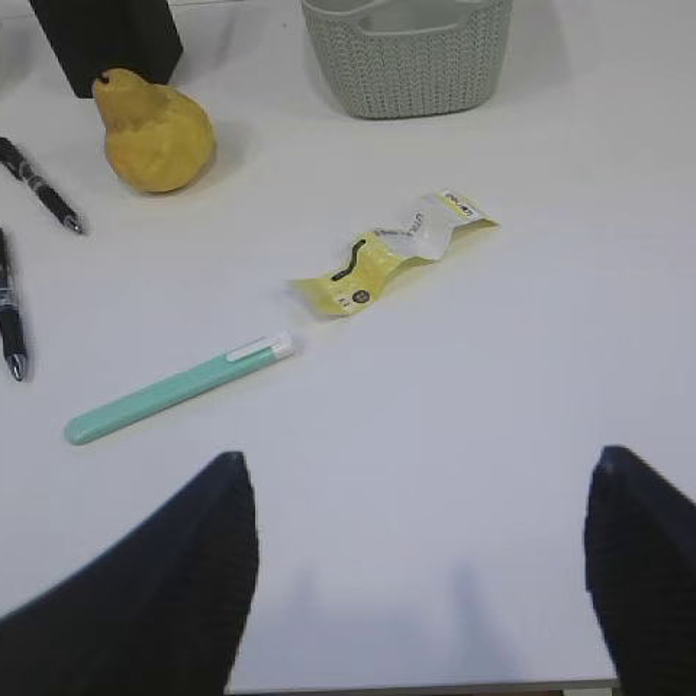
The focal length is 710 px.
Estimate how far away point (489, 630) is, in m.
0.312
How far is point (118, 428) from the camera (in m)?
0.385
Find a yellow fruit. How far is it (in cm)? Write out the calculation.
Pixel: (161, 134)
Opposite edges: (146, 82), (170, 190)
Size in the image = sqrt((170 - 146)**2 + (190 - 82)**2) = 111 px
True size ~ 7.0 cm
Distance from the camera = focal length * true size / size in the image = 710 * 7.0 / 111 = 44.8 cm
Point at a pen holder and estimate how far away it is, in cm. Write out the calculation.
Pixel: (96, 35)
Opposite edges: (54, 48), (181, 48)
Size in the image = 181 - 54 = 127 px
True size ~ 9.9 cm
Distance from the camera = focal length * true size / size in the image = 710 * 9.9 / 127 = 55.3 cm
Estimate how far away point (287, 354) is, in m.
0.405
